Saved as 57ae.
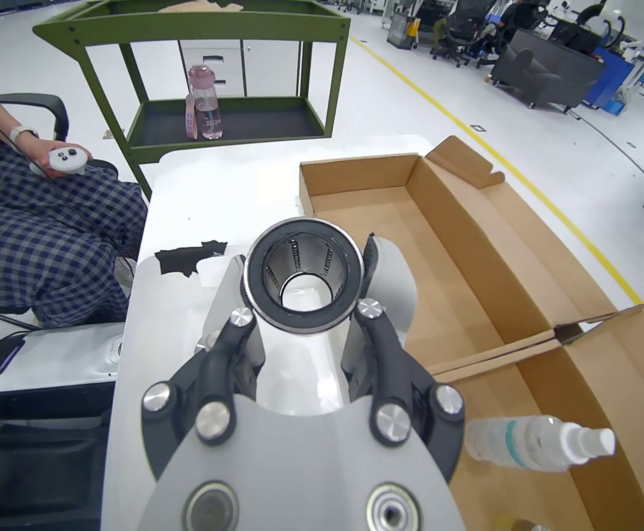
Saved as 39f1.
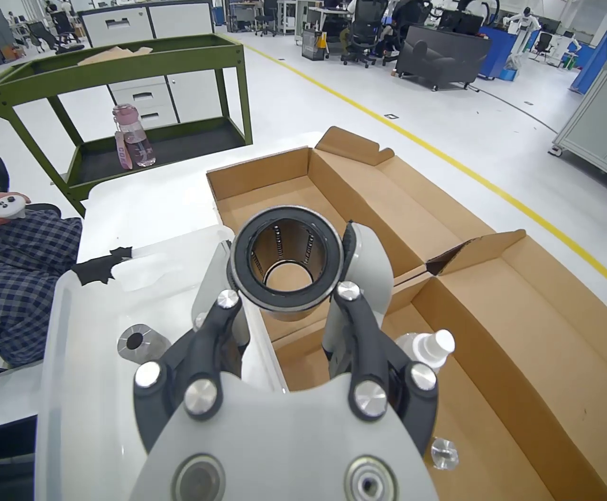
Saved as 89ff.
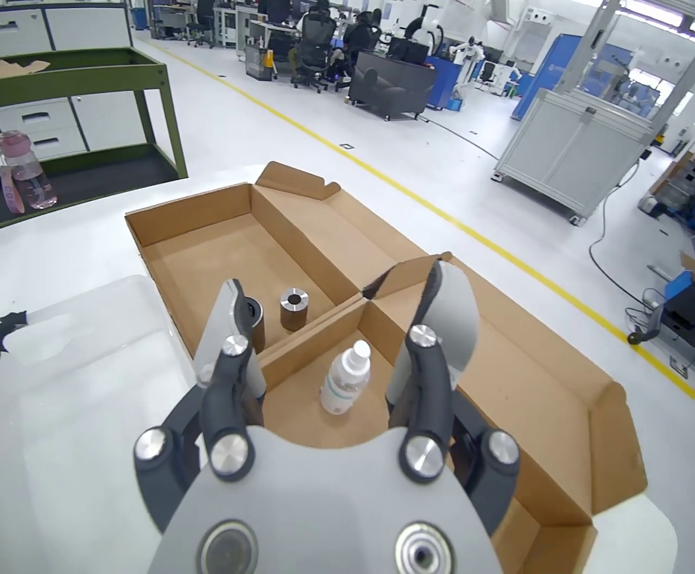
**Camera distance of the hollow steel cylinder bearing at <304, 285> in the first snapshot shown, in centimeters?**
Approx. 32.0 cm

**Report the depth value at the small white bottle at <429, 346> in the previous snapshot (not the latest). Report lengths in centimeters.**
Approx. 15.8 cm

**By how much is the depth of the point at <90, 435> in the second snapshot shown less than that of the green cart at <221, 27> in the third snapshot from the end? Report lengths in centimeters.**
29.5 cm

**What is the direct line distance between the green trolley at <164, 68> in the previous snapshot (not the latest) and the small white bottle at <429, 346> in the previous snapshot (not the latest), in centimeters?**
Approx. 82.5 cm

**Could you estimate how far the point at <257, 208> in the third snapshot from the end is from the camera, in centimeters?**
Approx. 40.8 cm

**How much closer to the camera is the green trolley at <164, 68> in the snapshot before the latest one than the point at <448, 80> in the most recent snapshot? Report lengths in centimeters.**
311.2 cm

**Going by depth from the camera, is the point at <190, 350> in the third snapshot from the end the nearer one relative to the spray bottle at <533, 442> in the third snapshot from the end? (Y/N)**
N

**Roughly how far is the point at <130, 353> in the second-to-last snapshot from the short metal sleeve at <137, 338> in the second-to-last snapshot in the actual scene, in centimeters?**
Approx. 1.7 cm

